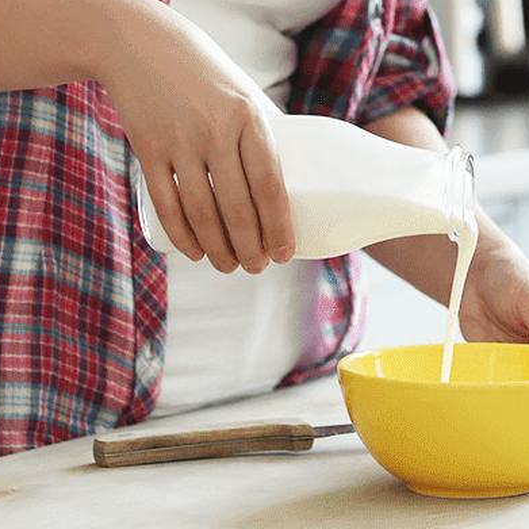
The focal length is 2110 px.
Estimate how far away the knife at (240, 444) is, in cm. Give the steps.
Opposite edges: (93, 452), (354, 429)
Actual size parallel to the image plane ≈ 14.8 cm
Size in the image = √((354 − 93)² + (452 − 429)²) = 262 px
Distance = focal length × actual size ÷ size in the image = 2110 × 14.8 ÷ 262 = 119.2 cm
